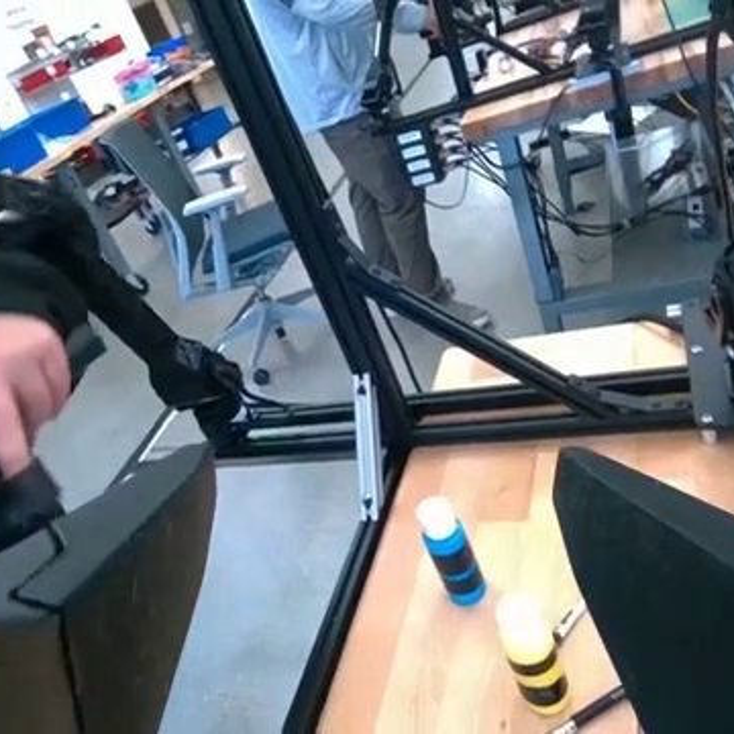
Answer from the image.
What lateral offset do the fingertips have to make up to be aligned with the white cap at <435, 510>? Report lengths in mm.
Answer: 72 mm to the right
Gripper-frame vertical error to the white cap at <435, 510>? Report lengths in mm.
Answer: 239 mm down
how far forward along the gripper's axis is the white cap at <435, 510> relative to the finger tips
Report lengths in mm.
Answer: 354 mm
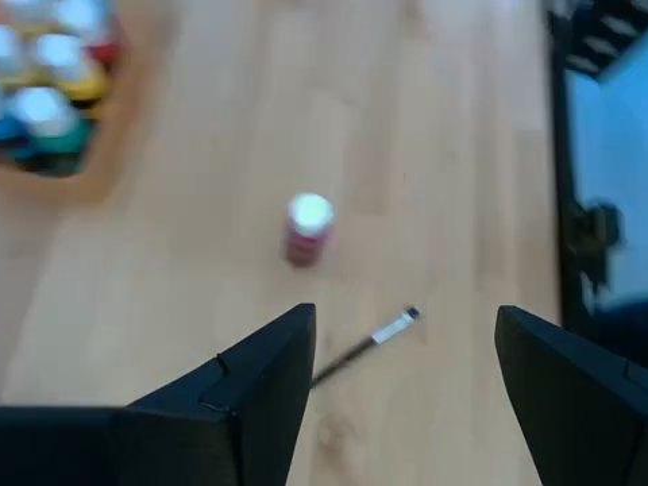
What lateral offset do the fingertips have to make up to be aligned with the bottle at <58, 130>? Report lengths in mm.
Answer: 226 mm to the left
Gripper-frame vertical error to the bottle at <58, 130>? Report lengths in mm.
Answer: 29 mm up
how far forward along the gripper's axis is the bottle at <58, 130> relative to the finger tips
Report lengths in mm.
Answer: 217 mm
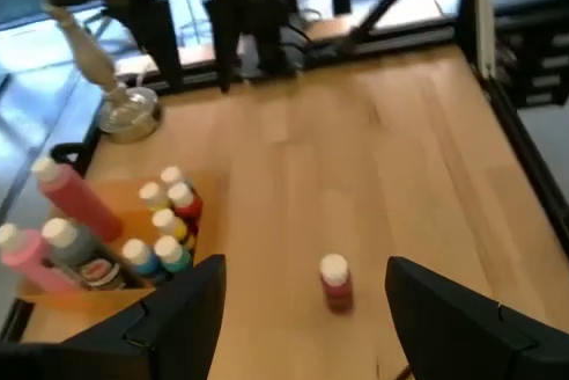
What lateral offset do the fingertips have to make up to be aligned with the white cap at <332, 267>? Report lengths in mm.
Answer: 51 mm to the right
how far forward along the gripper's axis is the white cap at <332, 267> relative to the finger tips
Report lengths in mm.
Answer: 239 mm
